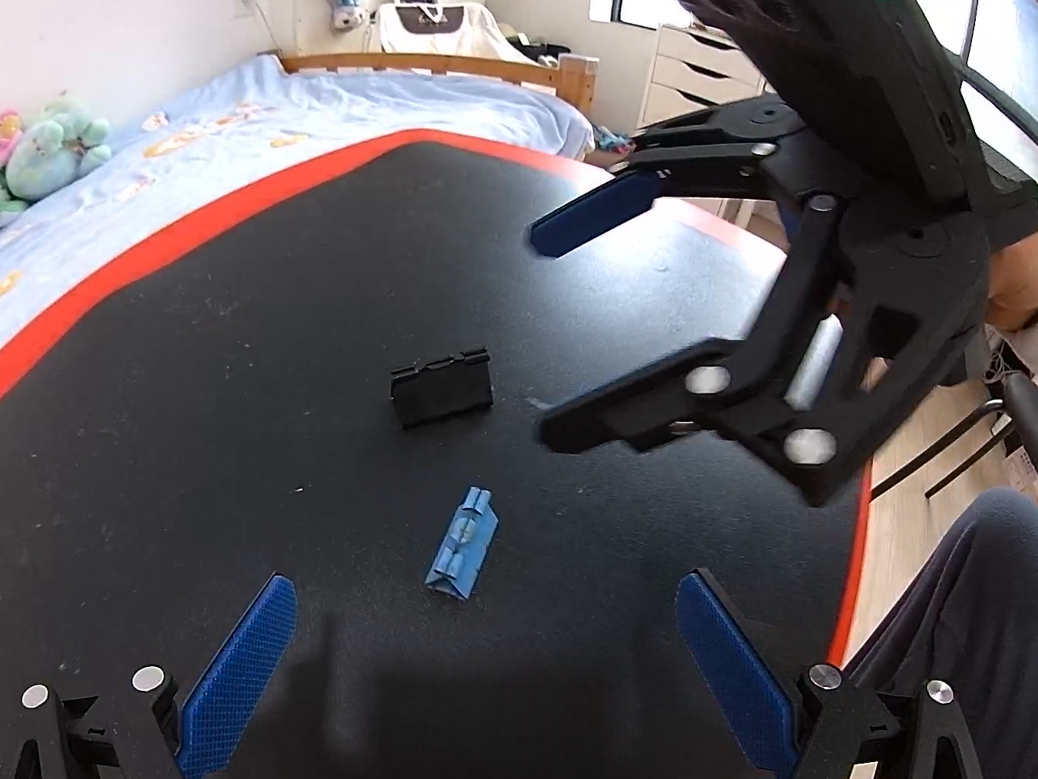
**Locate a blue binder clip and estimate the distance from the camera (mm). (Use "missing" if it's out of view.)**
column 462, row 545, 146 millimetres

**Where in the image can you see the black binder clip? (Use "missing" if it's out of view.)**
column 441, row 387

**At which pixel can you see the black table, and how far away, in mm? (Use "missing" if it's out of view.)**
column 98, row 428, 179 millimetres

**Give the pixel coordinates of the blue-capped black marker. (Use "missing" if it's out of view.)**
missing

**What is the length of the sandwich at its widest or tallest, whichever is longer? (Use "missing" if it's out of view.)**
missing

